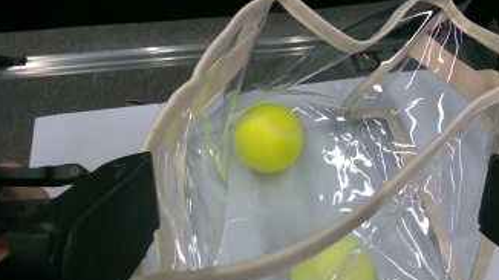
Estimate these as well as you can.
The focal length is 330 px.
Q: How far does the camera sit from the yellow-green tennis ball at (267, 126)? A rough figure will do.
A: I'd estimate 12 in.
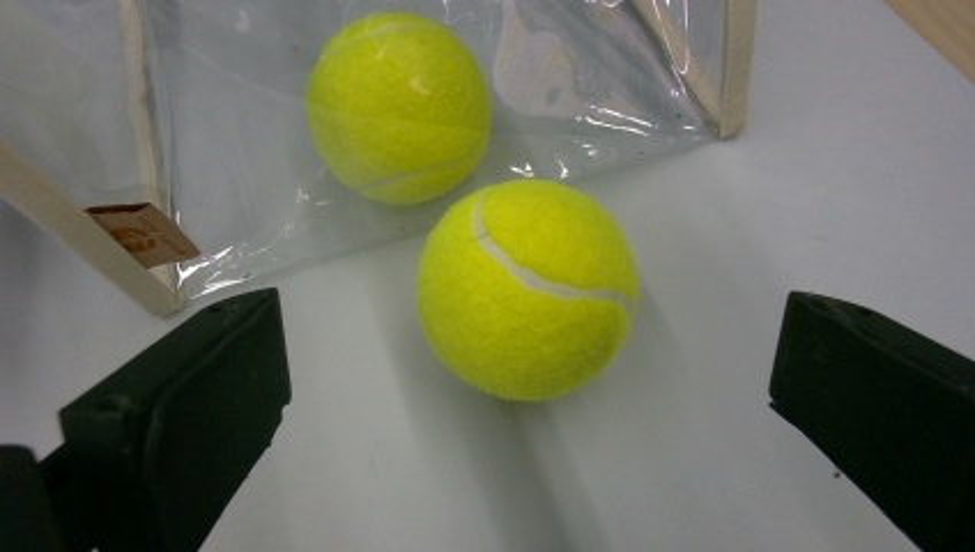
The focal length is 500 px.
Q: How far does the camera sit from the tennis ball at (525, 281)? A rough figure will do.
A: I'd estimate 5 in.
